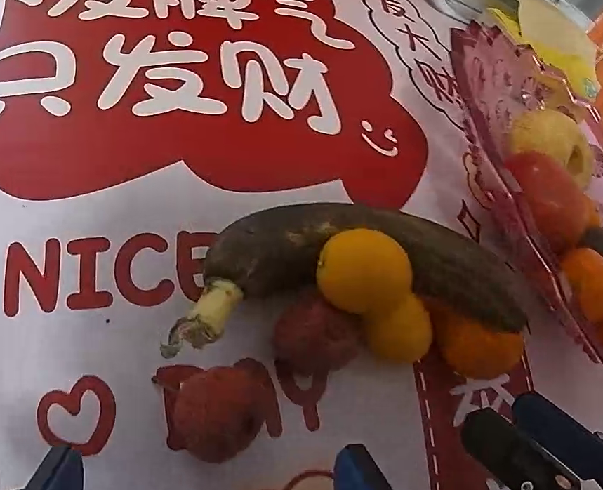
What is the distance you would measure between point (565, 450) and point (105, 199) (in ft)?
0.760

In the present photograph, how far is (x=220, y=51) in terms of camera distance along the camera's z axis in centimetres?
24.5

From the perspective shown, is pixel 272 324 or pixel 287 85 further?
pixel 287 85

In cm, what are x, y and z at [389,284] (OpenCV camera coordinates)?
(3.1, 1.3, 15.1)

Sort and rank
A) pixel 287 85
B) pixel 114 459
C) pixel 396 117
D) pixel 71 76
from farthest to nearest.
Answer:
pixel 396 117, pixel 287 85, pixel 71 76, pixel 114 459

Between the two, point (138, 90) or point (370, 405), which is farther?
point (138, 90)

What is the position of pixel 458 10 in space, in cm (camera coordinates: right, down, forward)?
(19.0, -27.2, 42.0)

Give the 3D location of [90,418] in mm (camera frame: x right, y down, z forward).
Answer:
(-74, 60, 131)

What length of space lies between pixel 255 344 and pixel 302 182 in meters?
0.088

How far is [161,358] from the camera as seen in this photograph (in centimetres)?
15.1

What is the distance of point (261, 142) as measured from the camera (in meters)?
0.220

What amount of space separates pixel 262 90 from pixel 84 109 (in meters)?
0.099

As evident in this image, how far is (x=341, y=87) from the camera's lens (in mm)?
270

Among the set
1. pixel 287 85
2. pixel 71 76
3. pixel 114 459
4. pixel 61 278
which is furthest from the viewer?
pixel 287 85

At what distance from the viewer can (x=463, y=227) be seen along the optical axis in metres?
0.256

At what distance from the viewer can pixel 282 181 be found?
213mm

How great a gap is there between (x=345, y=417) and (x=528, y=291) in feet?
0.550

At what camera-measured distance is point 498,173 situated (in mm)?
177

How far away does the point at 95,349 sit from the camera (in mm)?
143

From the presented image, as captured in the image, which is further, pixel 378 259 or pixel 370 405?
pixel 370 405

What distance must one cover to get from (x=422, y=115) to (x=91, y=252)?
0.239 meters

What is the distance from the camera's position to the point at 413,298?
0.174 meters

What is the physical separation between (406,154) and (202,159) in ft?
0.424
